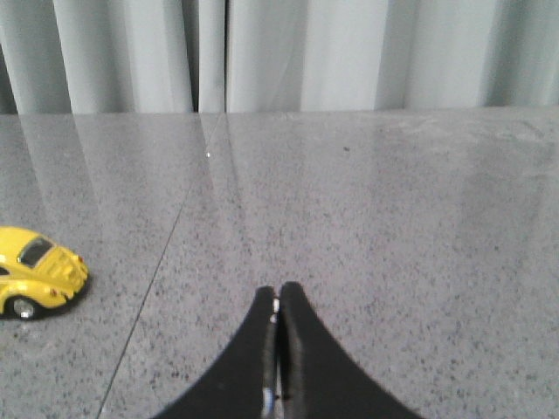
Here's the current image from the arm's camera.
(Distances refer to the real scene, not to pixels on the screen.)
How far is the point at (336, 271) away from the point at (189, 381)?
121 mm
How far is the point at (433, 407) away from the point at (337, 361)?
143 mm
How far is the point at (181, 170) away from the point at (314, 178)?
140 mm
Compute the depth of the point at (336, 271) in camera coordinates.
285 mm
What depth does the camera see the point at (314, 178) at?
433 mm
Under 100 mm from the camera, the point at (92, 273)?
No
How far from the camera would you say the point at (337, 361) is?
76 mm
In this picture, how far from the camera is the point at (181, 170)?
455 mm
